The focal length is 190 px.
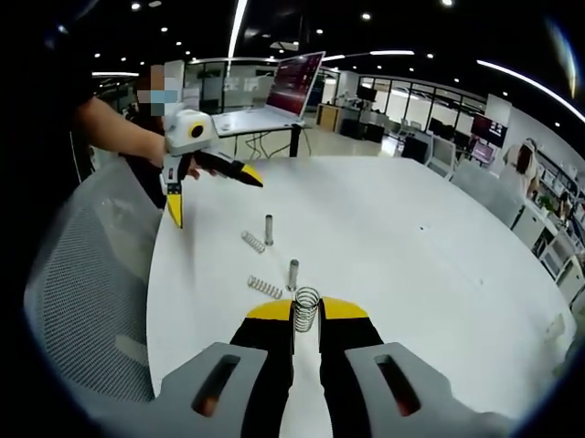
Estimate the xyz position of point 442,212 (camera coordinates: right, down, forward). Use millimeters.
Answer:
(467, -10, 515)

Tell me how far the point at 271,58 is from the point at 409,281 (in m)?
6.342

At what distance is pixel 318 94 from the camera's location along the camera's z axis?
17.040 feet

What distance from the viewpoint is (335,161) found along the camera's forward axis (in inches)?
29.20

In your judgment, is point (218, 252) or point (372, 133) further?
point (372, 133)

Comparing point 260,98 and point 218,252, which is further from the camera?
point 260,98

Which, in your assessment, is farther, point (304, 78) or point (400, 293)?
point (304, 78)

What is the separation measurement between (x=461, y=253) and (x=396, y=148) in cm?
517.5

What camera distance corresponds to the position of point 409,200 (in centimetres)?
54.5

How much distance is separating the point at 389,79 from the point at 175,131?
22.403ft

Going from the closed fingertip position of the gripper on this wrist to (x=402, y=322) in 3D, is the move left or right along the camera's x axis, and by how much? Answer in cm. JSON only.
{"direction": "right", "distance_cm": 14.4}

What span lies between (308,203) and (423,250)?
290 millimetres

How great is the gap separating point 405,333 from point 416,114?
6.455 meters

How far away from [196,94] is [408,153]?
6.044 metres

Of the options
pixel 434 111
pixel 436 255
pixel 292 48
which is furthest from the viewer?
pixel 434 111

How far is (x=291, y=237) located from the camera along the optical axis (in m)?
0.356

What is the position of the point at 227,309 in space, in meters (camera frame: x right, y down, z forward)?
(-0.098, 0.126, 0.223)

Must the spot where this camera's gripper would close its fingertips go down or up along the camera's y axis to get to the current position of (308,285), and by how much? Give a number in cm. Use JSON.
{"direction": "down", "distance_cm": 4.2}

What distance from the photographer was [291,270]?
9.43 inches

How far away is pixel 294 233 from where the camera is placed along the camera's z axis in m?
0.368

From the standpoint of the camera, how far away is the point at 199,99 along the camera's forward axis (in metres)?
4.356

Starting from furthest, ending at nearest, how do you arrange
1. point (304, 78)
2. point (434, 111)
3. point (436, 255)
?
point (434, 111)
point (304, 78)
point (436, 255)

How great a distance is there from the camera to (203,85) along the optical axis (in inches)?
164.31

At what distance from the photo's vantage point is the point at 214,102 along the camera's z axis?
455.1 centimetres

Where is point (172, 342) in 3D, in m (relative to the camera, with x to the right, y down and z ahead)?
(-0.161, 0.160, 0.163)

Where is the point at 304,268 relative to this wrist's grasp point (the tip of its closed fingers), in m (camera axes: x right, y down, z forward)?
(0.002, 0.023, 0.174)

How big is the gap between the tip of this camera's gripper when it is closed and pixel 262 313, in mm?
47
